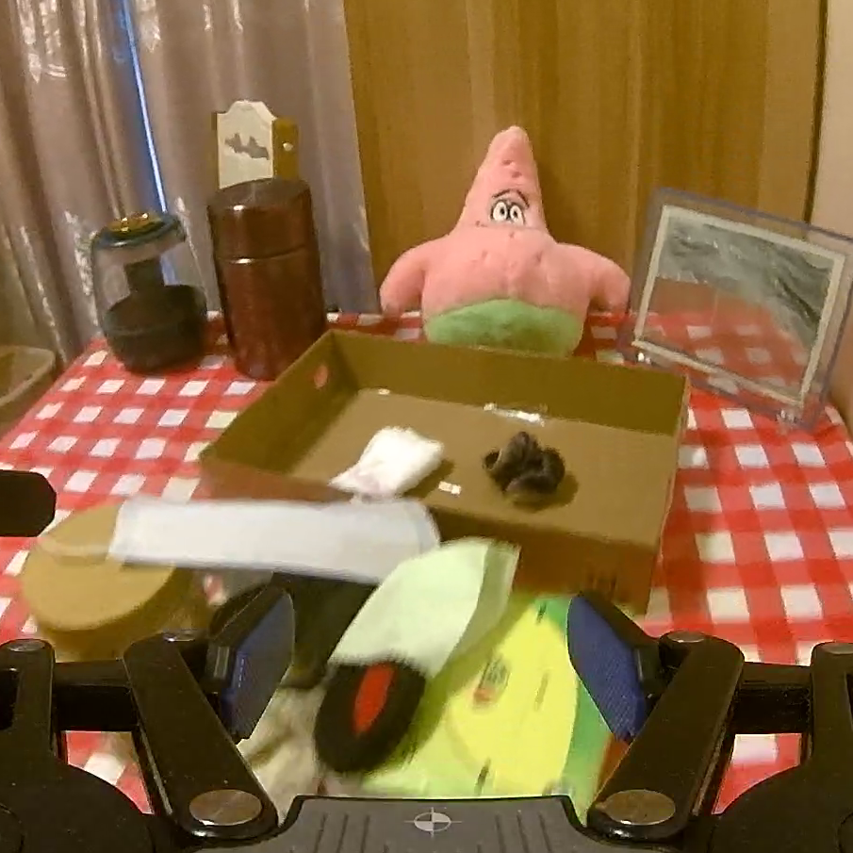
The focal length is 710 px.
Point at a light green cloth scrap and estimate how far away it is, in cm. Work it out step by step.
Position in the image: (445, 598)
Endpoints: (359, 663), (513, 547)
Span in pixels = sqrt((513 - 359)**2 + (663 - 547)**2) = 193 px
Physical span ~ 9.4 cm
Depth = focal length * physical span / span in pixels = 710 * 9.4 / 193 = 34.6 cm
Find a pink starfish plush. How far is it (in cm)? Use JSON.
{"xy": [498, 283], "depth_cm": 63.3}
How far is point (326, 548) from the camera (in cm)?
35.5
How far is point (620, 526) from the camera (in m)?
0.51
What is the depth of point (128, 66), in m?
1.49
